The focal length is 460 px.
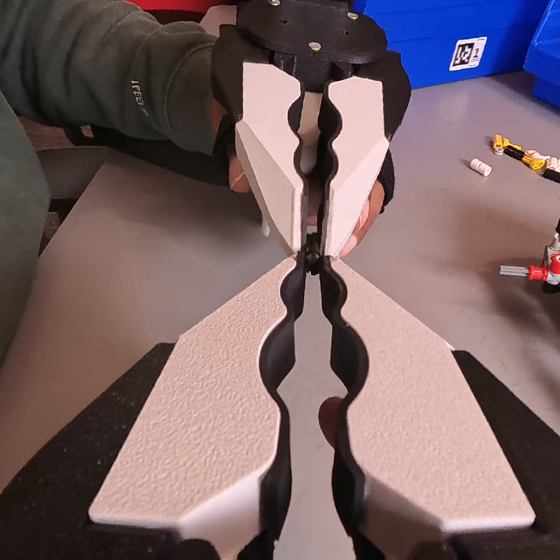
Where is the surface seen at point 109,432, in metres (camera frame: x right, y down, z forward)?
(-0.028, 0.026, 0.078)

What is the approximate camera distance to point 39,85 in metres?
0.375

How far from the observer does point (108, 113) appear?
37.2cm

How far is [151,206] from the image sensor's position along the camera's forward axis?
0.333m

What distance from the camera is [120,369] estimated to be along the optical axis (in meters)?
0.233

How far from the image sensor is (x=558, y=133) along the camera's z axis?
418 mm

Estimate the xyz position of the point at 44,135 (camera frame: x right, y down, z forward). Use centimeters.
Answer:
(-22.4, -13.8, 47.3)

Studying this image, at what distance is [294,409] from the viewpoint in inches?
8.45

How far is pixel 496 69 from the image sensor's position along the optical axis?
20.29 inches

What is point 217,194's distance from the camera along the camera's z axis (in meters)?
0.345

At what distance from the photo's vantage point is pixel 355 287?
4.51 inches
